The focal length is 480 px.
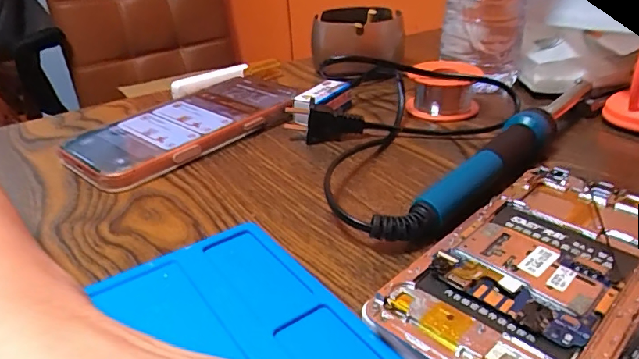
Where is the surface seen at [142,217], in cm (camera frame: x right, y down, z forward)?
(-9.4, 2.0, 25.5)

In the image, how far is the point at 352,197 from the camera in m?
0.27

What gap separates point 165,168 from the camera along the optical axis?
0.966 feet

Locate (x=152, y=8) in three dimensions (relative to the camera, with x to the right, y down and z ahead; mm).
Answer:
(-400, -411, 1148)

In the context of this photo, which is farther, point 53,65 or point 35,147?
point 53,65

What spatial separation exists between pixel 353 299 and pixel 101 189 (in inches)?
6.68

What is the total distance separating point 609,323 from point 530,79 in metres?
0.26

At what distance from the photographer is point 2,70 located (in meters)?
0.91

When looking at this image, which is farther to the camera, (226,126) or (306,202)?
(226,126)

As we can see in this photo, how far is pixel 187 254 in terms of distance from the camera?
0.22 metres

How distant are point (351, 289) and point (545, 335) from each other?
0.248ft

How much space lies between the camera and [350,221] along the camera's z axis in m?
0.22

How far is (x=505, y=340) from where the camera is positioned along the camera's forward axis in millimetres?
150

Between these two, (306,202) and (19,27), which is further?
(19,27)

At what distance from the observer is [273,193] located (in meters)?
0.27

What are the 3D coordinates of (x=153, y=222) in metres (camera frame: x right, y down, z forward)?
(-0.087, 0.022, 0.251)

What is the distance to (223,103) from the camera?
36.6cm

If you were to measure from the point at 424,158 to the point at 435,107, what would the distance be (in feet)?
0.24

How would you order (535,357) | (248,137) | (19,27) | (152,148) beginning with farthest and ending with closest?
(19,27) → (248,137) → (152,148) → (535,357)

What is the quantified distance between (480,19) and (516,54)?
0.05 m

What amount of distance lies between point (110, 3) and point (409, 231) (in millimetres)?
1127

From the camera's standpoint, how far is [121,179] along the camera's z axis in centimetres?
27.8

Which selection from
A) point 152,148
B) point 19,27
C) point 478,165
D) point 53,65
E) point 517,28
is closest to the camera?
point 478,165
